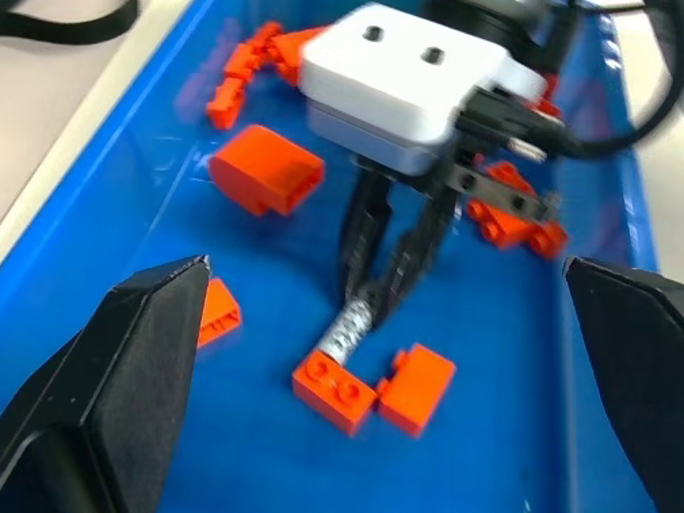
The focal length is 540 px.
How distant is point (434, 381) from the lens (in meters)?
0.207

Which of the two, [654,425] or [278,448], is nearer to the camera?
[654,425]

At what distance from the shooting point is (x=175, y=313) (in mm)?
83

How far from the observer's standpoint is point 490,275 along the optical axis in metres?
0.252

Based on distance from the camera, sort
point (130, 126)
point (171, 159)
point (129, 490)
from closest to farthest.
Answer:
point (129, 490) → point (130, 126) → point (171, 159)

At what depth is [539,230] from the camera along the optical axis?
25.7 cm

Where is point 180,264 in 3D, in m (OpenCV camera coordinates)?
(-0.027, 0.001, 0.090)

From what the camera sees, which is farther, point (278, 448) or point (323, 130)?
point (278, 448)

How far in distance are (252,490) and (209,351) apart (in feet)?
0.191

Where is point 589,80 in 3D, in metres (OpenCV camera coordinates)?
(0.131, -0.093, 0.280)

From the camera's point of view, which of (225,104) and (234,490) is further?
(225,104)

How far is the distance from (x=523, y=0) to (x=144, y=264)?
18.9 centimetres

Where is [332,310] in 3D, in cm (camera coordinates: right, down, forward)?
(-0.4, 2.4, 23.7)

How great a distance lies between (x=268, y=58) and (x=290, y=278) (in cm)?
16.1

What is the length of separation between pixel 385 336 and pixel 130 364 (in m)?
0.171

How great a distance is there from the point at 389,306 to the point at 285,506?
8.6 cm

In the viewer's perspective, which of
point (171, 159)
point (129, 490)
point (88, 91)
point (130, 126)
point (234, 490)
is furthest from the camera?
point (88, 91)

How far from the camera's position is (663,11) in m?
0.136

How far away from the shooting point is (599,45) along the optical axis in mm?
283

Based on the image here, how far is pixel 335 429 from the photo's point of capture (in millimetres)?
208

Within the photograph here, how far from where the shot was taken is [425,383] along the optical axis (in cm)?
20.6

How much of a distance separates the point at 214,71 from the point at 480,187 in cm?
18.5

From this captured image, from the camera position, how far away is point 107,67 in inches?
13.06
